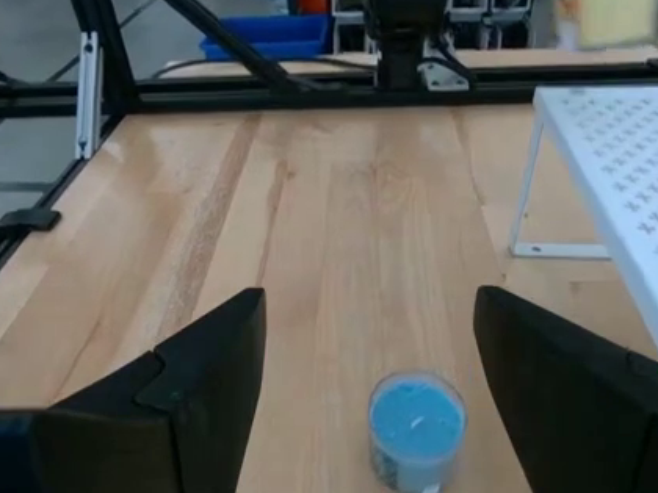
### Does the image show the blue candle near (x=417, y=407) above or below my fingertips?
below

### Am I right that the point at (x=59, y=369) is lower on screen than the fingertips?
yes

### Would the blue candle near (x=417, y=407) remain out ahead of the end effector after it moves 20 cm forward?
no

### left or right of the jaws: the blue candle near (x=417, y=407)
right

